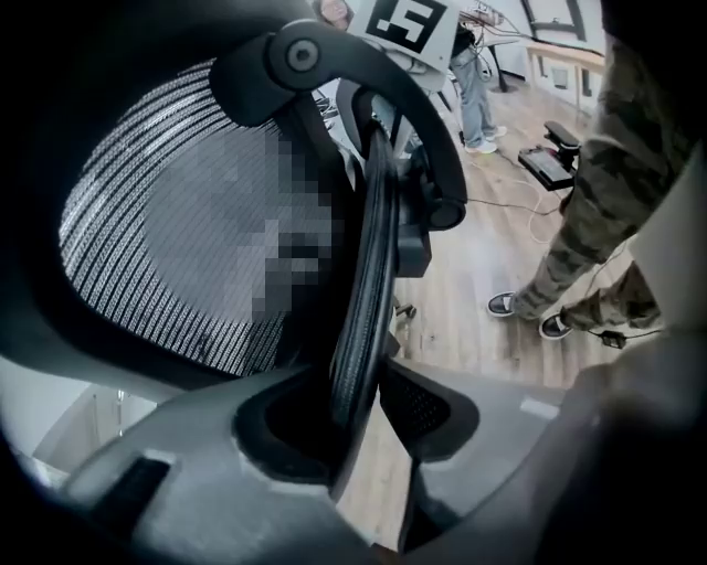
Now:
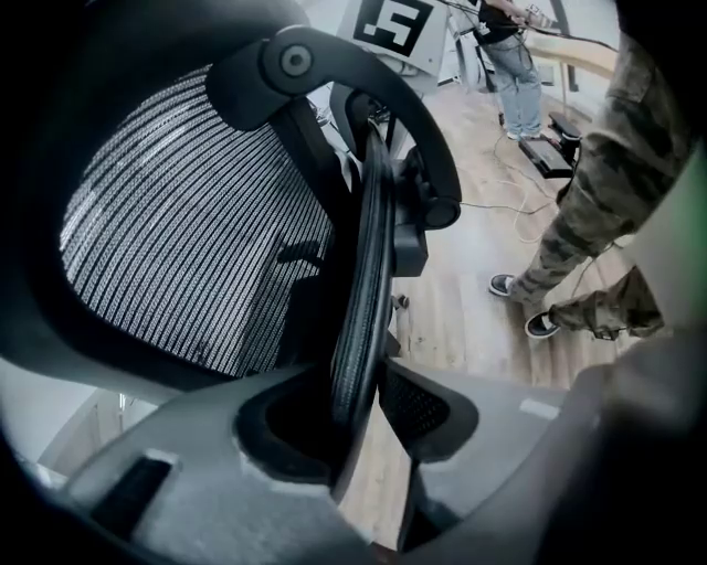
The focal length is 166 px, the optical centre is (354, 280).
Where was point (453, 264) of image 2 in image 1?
[466, 263]
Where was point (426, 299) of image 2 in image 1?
[440, 300]
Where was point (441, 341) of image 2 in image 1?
[453, 342]
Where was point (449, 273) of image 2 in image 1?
[462, 272]
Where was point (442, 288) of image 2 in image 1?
[455, 288]
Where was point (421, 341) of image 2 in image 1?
[433, 340]
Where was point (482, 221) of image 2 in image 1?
[495, 221]
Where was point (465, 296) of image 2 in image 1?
[479, 296]
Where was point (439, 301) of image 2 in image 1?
[451, 301]
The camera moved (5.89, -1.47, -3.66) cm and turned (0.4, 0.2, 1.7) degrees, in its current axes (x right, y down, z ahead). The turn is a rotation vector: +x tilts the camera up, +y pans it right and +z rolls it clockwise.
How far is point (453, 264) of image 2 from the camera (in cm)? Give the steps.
Match in image 1: (466, 263)
Lens distortion: too large to triangulate
Depth: about 88.5 cm
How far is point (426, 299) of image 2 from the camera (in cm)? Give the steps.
Match in image 1: (440, 300)
Lens distortion: small
Without the rotation = (440, 300) rotated by (-0.4, -0.2, -1.7) degrees = (440, 299)
Shift in x = 440 - 426 = 14 px
Pixels from centre = 440 - 354 = 86 px
Depth = (focal length * move right - pixels from centre * move ahead) / shift = (166 * 5.89 - 86 * (-3.66)) / 14 = (977.74 - (-314.76)) / 14 = 1292.5 / 14 = 92.3 cm
